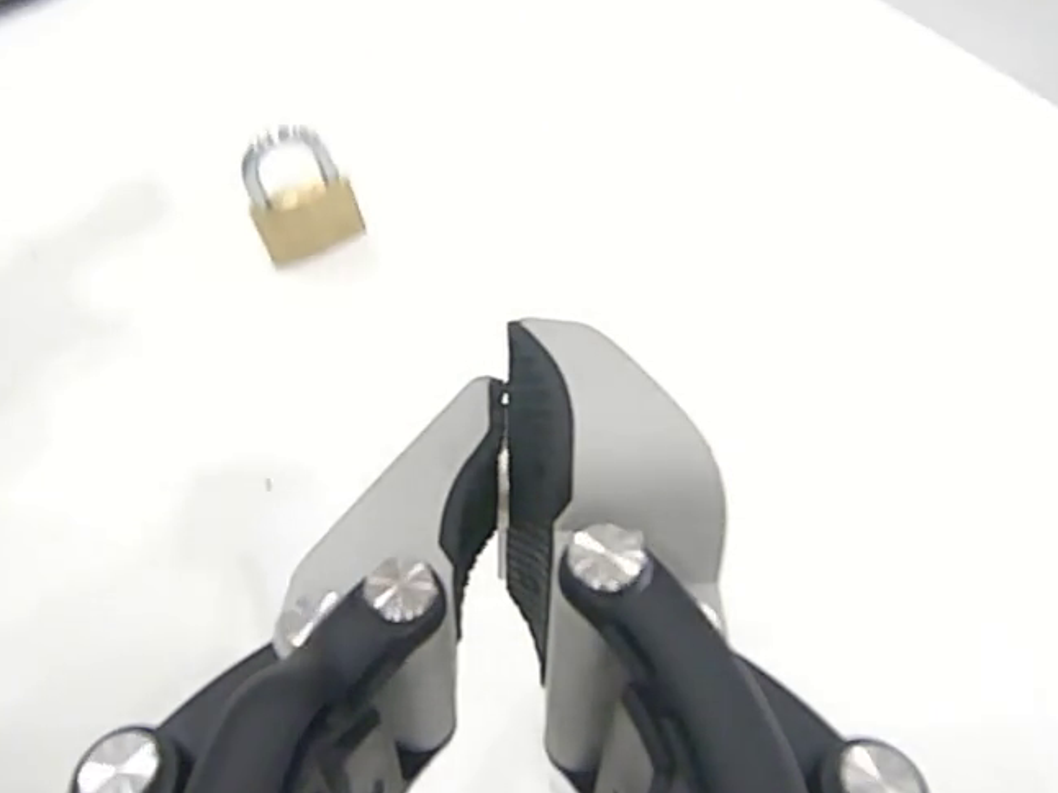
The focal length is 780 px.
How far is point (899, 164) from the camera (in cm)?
33.2
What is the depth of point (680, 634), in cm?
7.8
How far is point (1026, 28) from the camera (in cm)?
148.6
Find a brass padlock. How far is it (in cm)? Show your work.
Location: (307, 217)
Edge pixels: (251, 212), (339, 172)
Span in pixels = √((339 − 251)² + (212 − 172)²) = 97 px
Actual span ≈ 4.1 cm
Depth = focal length × actual span ÷ span in pixels = 780 × 4.1 ÷ 97 = 33.0 cm
